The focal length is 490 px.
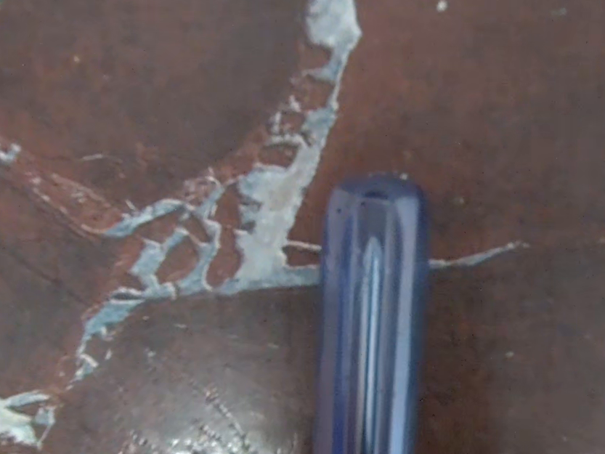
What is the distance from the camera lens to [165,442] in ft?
0.352

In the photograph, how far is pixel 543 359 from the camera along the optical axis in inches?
3.65

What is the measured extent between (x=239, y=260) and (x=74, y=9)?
0.053 m

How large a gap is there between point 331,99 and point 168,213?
1.50 inches

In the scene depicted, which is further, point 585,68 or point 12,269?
point 12,269

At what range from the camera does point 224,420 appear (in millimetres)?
105

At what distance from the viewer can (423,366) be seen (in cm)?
9.7

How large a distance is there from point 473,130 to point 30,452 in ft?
0.373

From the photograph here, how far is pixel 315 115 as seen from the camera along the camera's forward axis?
94mm

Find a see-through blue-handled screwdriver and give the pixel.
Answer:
[369,327]

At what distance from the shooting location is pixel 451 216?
0.092 m

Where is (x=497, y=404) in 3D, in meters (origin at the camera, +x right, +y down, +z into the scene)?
(0.040, 0.034, 0.095)

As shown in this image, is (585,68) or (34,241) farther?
(34,241)

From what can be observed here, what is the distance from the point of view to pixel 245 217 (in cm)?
9.9

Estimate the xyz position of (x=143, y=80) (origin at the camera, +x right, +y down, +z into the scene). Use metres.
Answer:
(-0.029, -0.025, 0.099)

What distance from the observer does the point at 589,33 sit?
8.5cm

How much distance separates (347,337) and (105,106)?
0.203ft
